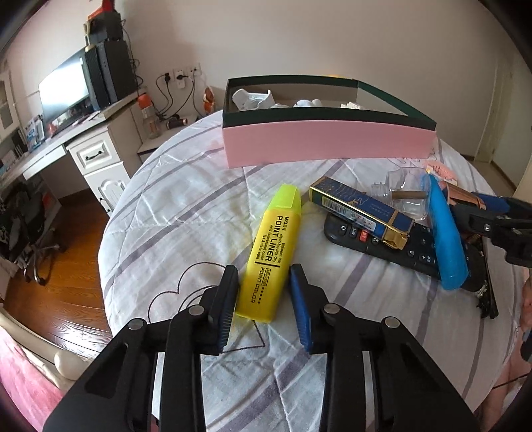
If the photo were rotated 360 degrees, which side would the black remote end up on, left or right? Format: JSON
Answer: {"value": "right"}
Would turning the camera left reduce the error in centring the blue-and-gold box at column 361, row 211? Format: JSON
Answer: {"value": "no"}
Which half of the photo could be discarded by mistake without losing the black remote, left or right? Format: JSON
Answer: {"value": "left"}
